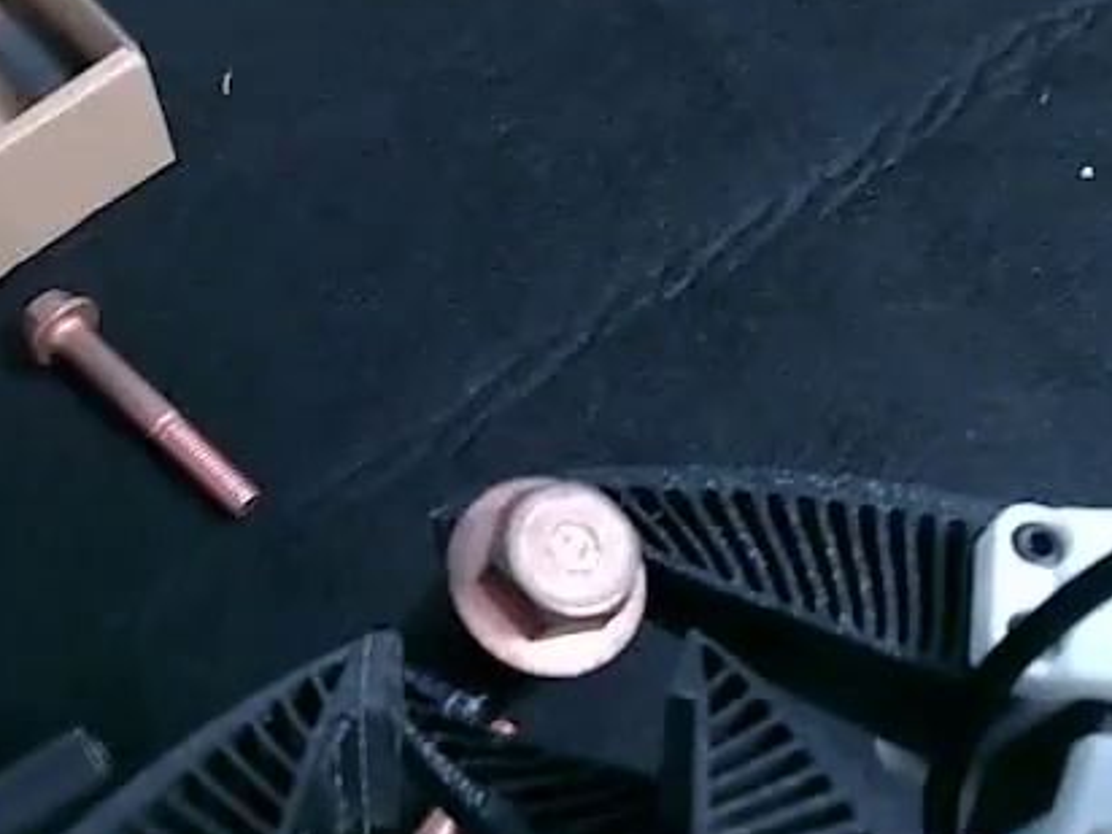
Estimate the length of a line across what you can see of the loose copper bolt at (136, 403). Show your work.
True size ≈ 7.5 cm
Endpoints: (33, 300), (245, 512)
Size in the image = √((245 - 33)² + (512 - 300)²) = 300 px
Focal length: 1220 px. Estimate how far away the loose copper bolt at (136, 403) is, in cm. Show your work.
Depth = focal length · true size / size in the image = 1220 · 7.5 / 300 = 30.5 cm
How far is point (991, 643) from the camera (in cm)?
13.3
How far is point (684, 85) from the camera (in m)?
0.352
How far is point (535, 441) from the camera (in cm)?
31.0
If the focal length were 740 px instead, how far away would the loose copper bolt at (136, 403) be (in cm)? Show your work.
Depth = focal length · true size / size in the image = 740 · 7.5 / 300 = 18.5 cm
